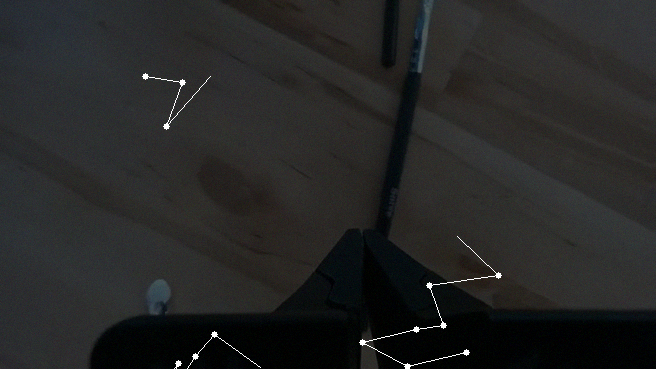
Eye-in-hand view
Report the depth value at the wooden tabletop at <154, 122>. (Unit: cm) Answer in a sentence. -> Relative to the camera, the wooden tabletop at <154, 122> sits at a depth of 13.5 cm.
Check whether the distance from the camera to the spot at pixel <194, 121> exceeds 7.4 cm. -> yes
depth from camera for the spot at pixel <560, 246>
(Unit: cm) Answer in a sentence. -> In this image, the depth of the spot at pixel <560, 246> is roughly 13.3 cm.
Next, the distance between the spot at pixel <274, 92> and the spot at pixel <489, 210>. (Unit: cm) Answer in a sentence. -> The direct distance between the spot at pixel <274, 92> and the spot at pixel <489, 210> works out to 9.9 cm.
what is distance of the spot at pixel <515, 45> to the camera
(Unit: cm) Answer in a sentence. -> The range from the camera to the spot at pixel <515, 45> is 13.2 cm.
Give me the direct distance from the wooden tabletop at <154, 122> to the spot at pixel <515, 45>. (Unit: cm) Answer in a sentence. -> Taking depth into account, the wooden tabletop at <154, 122> and the spot at pixel <515, 45> are 14.9 cm apart.
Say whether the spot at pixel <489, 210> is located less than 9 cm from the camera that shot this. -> no
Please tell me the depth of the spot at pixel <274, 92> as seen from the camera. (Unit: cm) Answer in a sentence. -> In camera coordinates, the spot at pixel <274, 92> has a depth of 13.4 cm.
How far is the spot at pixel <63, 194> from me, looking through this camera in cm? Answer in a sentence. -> Looking through the camera, the spot at pixel <63, 194> is about 13.6 cm away.
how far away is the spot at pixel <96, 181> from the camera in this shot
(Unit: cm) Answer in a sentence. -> The spot at pixel <96, 181> appears at a camera distance of 13.5 cm.
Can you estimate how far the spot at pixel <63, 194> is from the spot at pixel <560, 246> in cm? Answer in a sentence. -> The estimated distance from the spot at pixel <63, 194> to the spot at pixel <560, 246> is 20.5 cm.
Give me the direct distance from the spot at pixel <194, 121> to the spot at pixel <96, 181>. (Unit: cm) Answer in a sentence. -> The Euclidean distance from the spot at pixel <194, 121> to the spot at pixel <96, 181> measures 4.8 cm.
